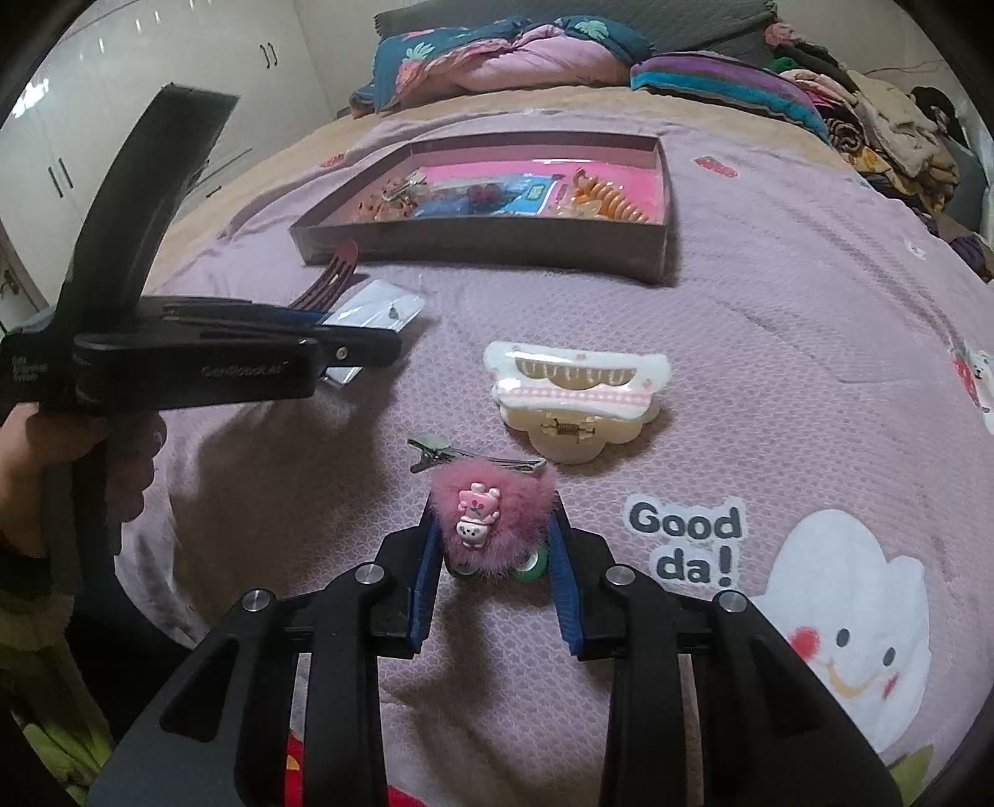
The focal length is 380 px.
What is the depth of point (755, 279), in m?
0.192
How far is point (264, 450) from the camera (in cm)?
17.3
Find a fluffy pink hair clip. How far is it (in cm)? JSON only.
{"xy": [491, 511], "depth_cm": 9.8}
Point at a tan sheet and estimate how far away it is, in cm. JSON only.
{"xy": [333, 138], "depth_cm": 91.9}
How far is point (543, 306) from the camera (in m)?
0.202
